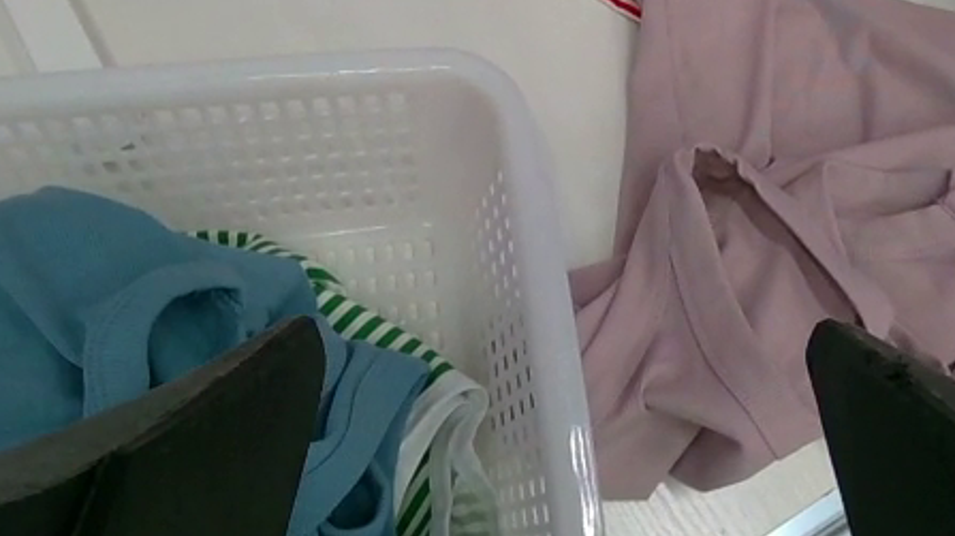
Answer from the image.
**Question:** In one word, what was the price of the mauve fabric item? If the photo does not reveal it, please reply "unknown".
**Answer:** Unknown

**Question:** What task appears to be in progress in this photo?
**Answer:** Sorting or putting away laundry

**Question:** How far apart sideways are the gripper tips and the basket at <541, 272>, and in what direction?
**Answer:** left 1.5 cm

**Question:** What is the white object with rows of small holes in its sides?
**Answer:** A plastic basket

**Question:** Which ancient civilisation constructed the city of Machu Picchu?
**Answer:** The Inca civilisation

